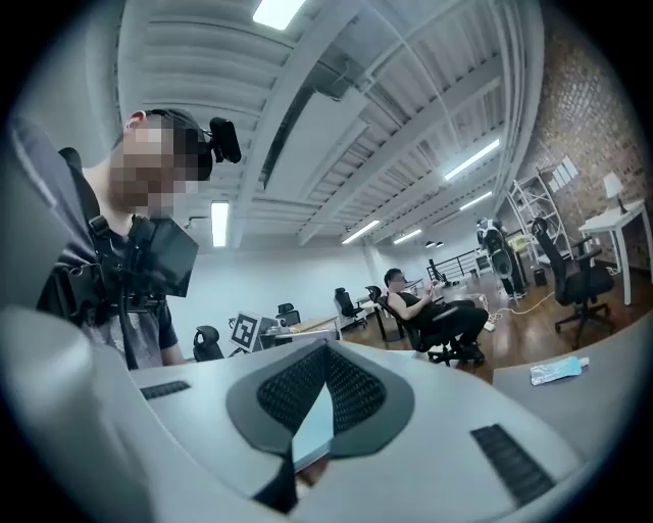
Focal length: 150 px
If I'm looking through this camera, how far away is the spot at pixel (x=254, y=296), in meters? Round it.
~3.05 m

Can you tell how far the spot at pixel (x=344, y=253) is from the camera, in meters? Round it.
~5.01 m

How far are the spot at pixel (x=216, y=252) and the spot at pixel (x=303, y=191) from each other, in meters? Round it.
~2.34 m

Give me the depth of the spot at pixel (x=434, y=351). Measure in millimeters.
~1383 mm

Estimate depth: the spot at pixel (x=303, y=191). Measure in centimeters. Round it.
~210 cm

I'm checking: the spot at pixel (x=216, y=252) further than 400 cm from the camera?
no

